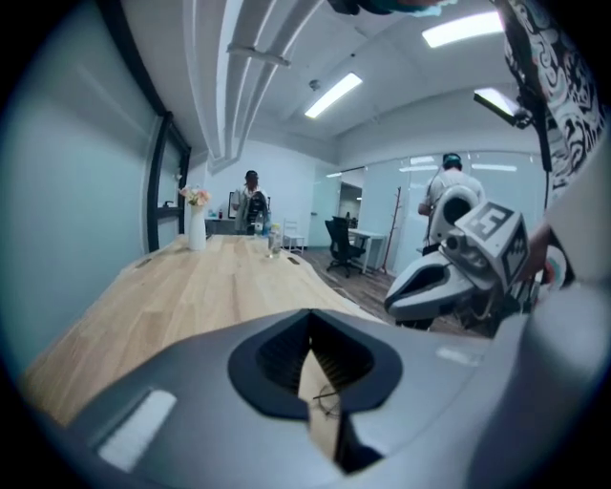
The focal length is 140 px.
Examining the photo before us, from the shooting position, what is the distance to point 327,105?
200.1 cm

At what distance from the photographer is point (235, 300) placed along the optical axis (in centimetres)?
34.5

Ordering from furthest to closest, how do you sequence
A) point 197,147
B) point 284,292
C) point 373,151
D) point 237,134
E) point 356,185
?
point 356,185
point 373,151
point 237,134
point 197,147
point 284,292

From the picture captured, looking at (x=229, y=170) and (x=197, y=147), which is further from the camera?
(x=229, y=170)

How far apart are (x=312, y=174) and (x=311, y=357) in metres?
4.159

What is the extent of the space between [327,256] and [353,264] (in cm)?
74.5

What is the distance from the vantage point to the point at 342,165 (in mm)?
4059

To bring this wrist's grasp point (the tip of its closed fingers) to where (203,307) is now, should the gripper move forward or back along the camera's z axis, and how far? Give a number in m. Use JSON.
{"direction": "forward", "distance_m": 0.181}

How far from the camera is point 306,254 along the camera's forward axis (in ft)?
12.128

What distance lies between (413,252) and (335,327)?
3.068 metres

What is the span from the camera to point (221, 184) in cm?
281.1

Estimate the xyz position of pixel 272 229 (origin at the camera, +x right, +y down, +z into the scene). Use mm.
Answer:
(-181, -50, 725)

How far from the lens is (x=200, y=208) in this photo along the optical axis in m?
0.658

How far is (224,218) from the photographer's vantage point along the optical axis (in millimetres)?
2589

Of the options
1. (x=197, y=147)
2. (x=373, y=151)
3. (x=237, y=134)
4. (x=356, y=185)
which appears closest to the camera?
(x=197, y=147)

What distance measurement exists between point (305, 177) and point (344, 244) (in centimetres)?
233.3

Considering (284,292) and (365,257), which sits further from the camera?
(365,257)

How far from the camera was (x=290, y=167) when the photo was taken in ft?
11.497

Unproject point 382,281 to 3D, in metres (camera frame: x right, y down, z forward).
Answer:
(1.380, 0.781, 2.456)

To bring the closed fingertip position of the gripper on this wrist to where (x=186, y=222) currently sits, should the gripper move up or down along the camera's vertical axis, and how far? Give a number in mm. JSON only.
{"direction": "up", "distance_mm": 311}

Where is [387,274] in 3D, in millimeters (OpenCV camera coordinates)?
(1678, 750, 2799)

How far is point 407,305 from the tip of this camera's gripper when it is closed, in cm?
10.8

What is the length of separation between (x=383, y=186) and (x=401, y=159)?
71.3cm

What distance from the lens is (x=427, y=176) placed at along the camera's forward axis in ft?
7.065

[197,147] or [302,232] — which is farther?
[302,232]

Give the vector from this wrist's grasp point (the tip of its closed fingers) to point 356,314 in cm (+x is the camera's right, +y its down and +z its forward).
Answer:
(12.1, 14.7, 23.7)

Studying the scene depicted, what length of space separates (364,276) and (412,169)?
2375 millimetres
